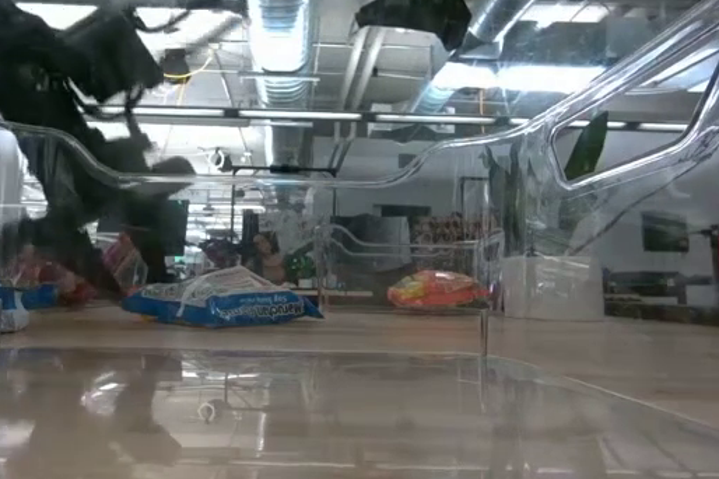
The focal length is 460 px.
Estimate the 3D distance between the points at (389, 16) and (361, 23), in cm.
2.4
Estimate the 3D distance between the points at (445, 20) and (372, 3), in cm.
8.3
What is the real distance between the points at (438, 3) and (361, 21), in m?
0.068
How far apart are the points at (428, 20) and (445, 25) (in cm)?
6.0
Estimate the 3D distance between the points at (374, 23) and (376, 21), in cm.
0.3
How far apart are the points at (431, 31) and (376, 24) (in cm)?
4.9
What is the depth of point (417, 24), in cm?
38.8
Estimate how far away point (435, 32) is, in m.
0.398
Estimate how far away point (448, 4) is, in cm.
40.6
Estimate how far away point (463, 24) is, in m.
0.396
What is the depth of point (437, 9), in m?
0.384
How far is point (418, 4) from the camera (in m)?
0.386
